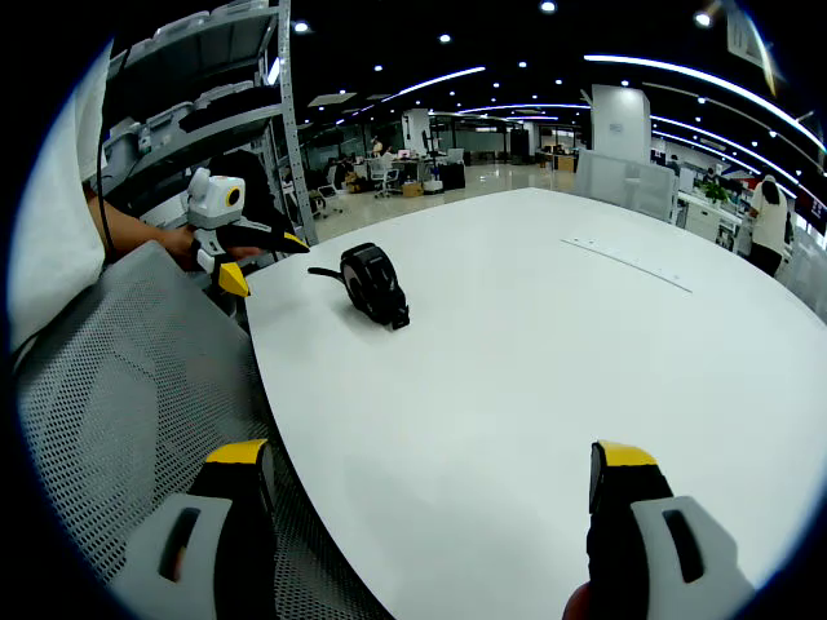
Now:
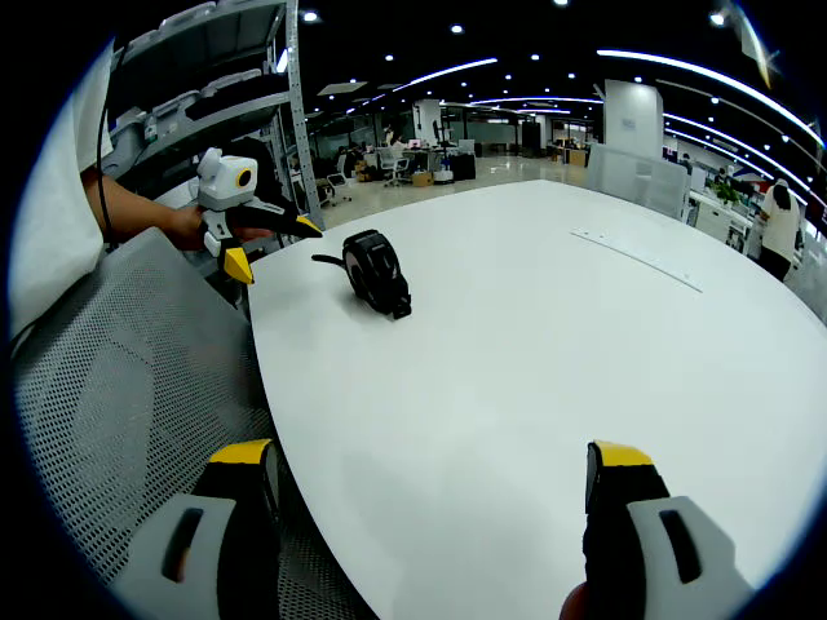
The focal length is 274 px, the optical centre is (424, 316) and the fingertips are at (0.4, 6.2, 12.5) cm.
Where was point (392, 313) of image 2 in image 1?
[391, 324]
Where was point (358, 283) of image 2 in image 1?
[356, 295]
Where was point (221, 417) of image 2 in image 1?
[226, 429]
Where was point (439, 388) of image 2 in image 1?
[439, 394]
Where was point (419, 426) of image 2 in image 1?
[420, 431]
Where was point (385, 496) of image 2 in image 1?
[391, 500]
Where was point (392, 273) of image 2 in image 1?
[390, 285]
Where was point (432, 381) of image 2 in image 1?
[431, 388]
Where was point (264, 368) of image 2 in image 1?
[266, 380]
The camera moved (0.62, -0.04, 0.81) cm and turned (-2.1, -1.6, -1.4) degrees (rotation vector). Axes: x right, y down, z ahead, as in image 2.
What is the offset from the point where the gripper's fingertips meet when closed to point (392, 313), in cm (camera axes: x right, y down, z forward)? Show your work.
Same point in image 1: (391, 324)
Lens distortion: small
Without the rotation = (391, 324) rotated by (2.1, 1.6, 1.4) degrees = (399, 313)
Shift in x = 399 - 392 = 7 px, too small to triangulate
Depth by eye: about 31.9 cm
Right of the camera = (x - centre x) * depth / focal length = (392 - 424) * 31.9 / 274 = -3.7 cm
Down from the camera = (y - centre y) * depth / focal length = (313 - 316) * 31.9 / 274 = -0.3 cm
Offset = (right, down, depth) - fingertips = (-3.7, -0.3, 31.9) - (0.4, 6.2, 12.5) = (-4.1, -6.5, 19.4) cm
Between the fingers? no
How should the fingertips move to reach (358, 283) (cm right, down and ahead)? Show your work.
Same point in image 1: (356, 295)
Lens distortion: small
Without the rotation = (356, 295) rotated by (2.1, 1.6, 1.4) degrees = (364, 283)
Shift in x = 364 - 358 = 6 px, too small to triangulate
Depth by eye: about 32.6 cm
Right of the camera: about -8.0 cm
Down from the camera: about -4.1 cm
Offset = (right, down, depth) - fingertips = (-8.0, -4.1, 32.6) - (0.4, 6.2, 12.5) = (-8.4, -10.3, 20.1) cm
Between the fingers? no
